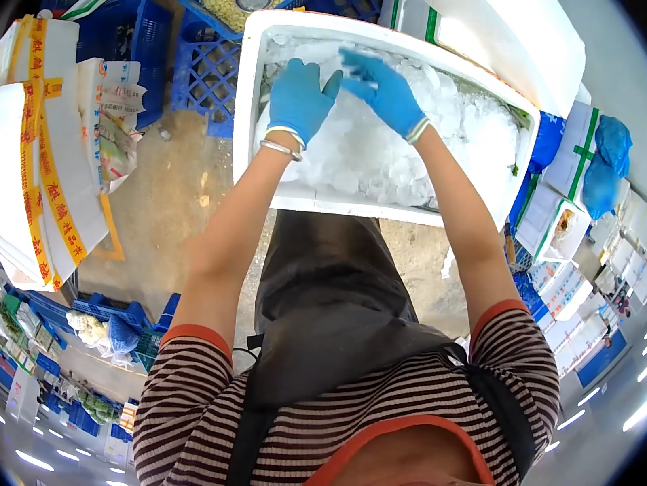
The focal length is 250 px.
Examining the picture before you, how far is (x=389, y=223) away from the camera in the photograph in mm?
1480

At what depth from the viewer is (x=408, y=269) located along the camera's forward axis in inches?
68.30

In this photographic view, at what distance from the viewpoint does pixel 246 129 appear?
0.397 m

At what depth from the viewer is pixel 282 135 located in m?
0.305

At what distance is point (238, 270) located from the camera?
12.43 inches

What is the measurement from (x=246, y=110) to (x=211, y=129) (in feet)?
2.370

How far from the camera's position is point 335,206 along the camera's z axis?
0.517 meters

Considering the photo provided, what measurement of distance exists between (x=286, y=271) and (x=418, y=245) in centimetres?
127.5

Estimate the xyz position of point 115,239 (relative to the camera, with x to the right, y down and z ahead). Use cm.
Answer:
(-148.1, -2.3, 131.6)

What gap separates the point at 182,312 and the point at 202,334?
1.73 inches

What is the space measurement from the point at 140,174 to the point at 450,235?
1.522m

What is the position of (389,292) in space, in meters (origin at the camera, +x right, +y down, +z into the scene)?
(0.147, 0.110, 0.533)

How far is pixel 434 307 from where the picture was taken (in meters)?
2.103

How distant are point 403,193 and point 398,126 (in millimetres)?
220

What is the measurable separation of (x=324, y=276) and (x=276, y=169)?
29.6 centimetres

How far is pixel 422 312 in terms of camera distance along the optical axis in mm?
2164

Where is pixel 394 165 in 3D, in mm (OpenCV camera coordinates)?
(141, -152, 463)

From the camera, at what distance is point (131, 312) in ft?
5.273
